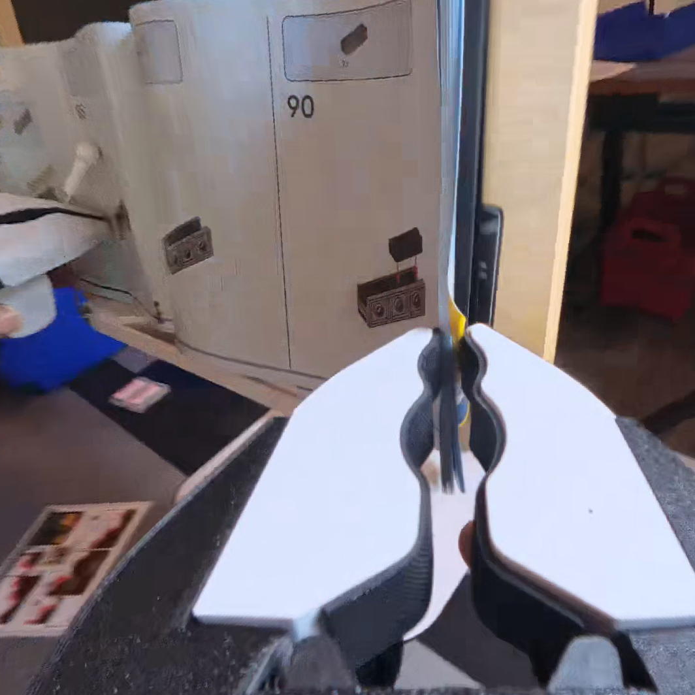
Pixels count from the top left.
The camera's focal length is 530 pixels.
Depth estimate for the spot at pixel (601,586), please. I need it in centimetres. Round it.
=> Approx. 6 centimeters.
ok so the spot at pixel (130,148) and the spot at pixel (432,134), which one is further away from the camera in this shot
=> The spot at pixel (130,148).
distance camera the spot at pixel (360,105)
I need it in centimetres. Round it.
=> Approx. 16 centimeters.
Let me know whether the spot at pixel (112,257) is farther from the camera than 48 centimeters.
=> No.
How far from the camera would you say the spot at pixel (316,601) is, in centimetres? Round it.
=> Approx. 7 centimeters.
